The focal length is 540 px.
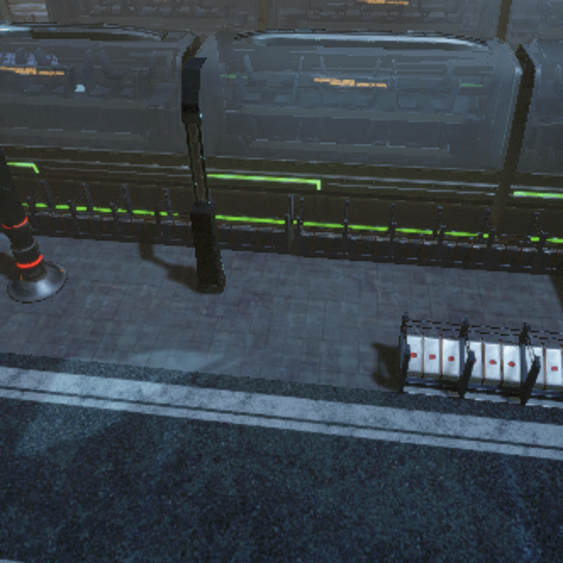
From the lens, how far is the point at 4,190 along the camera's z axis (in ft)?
38.9

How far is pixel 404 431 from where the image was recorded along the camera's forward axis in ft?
36.1

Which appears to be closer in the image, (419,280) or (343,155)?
(419,280)

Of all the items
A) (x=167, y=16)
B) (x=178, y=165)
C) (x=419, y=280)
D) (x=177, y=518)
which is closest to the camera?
(x=177, y=518)

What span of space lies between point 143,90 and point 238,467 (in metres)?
9.94

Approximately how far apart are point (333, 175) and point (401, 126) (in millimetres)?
3197

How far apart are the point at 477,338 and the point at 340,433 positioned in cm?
400

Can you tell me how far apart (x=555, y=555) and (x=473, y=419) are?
2.46m

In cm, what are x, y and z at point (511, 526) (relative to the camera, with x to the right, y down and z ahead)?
(382, 397, 978)

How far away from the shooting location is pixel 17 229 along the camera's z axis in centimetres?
1259

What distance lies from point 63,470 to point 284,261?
22.6ft

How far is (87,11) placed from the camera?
62.5 feet

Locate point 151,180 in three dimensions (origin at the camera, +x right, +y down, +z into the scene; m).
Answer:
(-3.74, -2.98, 15.35)

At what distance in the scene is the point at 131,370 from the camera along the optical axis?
39.7 feet

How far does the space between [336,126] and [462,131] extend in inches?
147

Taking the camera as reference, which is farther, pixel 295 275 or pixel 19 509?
pixel 295 275

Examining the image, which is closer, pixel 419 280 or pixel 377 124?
pixel 419 280

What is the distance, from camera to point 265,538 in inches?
382

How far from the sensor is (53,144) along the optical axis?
15048mm

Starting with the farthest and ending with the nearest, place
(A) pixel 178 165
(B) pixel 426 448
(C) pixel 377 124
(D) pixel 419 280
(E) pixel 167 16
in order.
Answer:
1. (E) pixel 167 16
2. (C) pixel 377 124
3. (A) pixel 178 165
4. (D) pixel 419 280
5. (B) pixel 426 448

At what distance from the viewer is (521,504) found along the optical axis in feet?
32.9

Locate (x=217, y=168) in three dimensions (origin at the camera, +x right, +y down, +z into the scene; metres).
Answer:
(-1.77, -3.21, 14.79)

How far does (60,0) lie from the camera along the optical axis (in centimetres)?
1948
